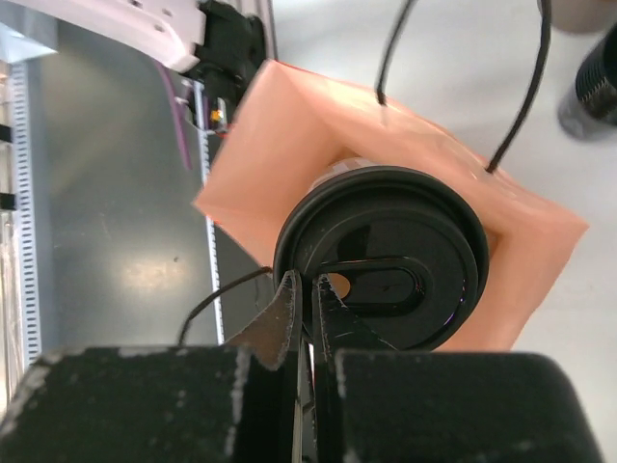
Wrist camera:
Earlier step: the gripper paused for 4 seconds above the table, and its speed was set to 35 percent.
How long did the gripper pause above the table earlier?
It paused for 4 seconds.

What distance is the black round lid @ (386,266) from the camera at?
about 0.150 meters

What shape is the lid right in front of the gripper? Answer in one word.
Round

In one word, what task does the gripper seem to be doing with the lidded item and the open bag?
Packing

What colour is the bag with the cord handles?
The bag is a peachy orange.

